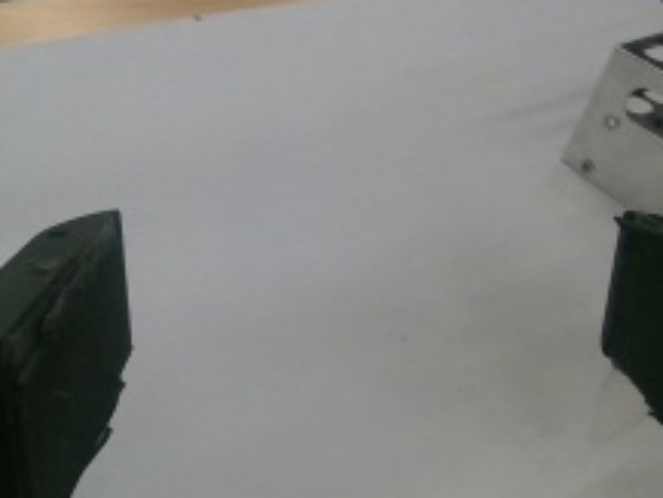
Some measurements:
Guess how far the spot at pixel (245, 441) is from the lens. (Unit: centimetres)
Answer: 23.6cm
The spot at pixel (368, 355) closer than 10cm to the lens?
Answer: no
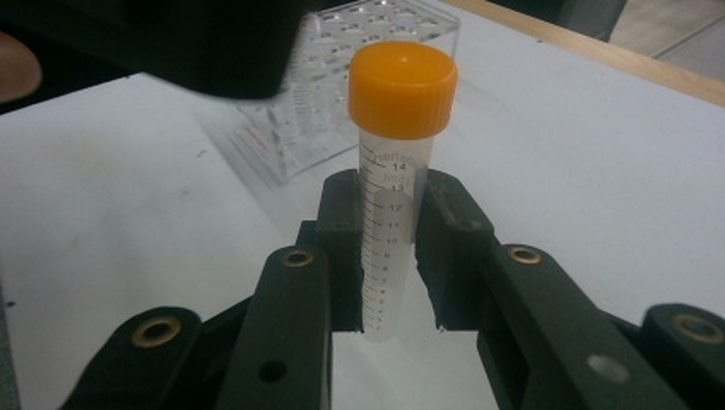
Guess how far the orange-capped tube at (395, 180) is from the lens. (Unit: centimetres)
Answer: 8.2cm
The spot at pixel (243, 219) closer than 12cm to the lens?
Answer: no
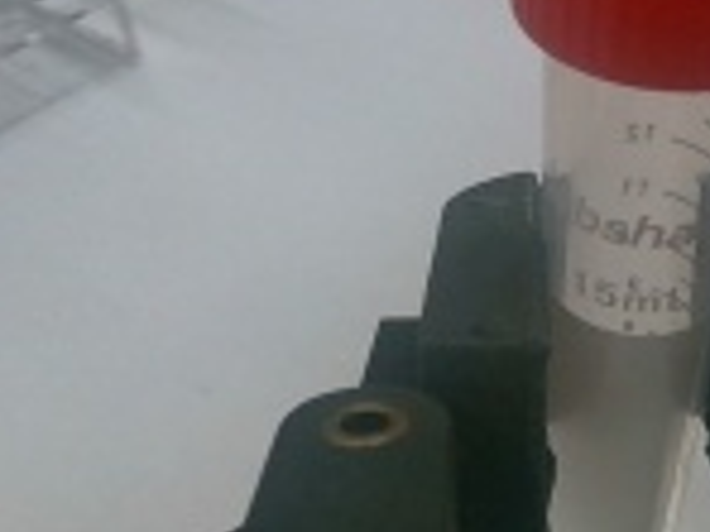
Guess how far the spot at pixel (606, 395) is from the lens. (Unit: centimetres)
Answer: 9.0cm
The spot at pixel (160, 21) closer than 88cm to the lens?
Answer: yes
